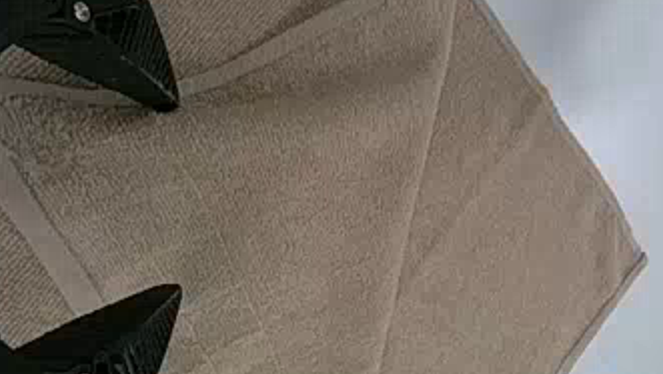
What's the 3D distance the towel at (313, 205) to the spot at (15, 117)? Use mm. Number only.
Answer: 134
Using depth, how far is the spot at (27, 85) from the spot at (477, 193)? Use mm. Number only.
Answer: 243
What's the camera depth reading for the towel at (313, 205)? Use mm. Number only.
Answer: 230
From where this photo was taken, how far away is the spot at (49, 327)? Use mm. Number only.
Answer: 196
